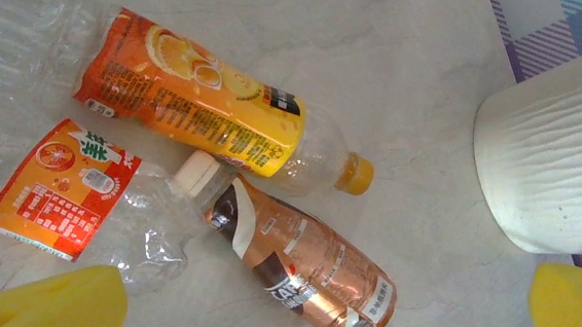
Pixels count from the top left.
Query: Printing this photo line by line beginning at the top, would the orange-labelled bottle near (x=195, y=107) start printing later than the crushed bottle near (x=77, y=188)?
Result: no
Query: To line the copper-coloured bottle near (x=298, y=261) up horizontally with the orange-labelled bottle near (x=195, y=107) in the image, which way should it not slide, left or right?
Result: right
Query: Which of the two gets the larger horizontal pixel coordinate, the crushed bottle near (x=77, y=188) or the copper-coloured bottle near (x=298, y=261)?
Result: the copper-coloured bottle
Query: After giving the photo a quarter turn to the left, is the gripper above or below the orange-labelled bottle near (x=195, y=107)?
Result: above
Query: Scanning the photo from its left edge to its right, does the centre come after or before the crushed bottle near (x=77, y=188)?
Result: after
